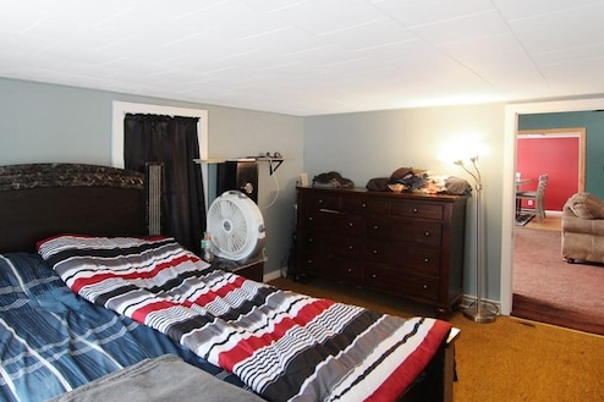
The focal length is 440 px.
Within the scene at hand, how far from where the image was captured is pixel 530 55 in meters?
2.30

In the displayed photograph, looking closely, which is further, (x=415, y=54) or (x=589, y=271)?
(x=589, y=271)

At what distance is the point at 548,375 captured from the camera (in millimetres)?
2957

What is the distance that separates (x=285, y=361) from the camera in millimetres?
1628

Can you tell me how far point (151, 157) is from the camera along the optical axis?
3.56 metres

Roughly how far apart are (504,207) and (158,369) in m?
3.52

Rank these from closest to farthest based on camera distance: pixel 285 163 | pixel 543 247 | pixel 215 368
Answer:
pixel 215 368
pixel 285 163
pixel 543 247

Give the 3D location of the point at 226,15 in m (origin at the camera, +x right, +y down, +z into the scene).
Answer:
(-0.28, -0.69, 1.65)

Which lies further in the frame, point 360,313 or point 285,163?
point 285,163

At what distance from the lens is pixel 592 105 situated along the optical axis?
3.63 meters

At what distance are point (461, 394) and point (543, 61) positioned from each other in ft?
6.49

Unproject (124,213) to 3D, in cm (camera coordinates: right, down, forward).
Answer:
(-137, 10, 328)

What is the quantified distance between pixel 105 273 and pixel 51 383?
1.07 metres

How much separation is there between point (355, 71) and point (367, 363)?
1.71m

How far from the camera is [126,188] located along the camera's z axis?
10.8 ft

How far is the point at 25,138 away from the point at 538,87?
3576mm

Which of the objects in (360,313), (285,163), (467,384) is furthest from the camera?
(285,163)

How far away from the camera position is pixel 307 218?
4726 mm

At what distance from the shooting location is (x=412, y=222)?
4.03m

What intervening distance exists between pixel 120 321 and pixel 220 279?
76cm

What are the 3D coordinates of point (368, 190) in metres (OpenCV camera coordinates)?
(0.67, -0.11, 4.48)

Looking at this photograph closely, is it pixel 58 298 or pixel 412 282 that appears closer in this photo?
pixel 58 298

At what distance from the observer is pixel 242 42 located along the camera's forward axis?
201 centimetres
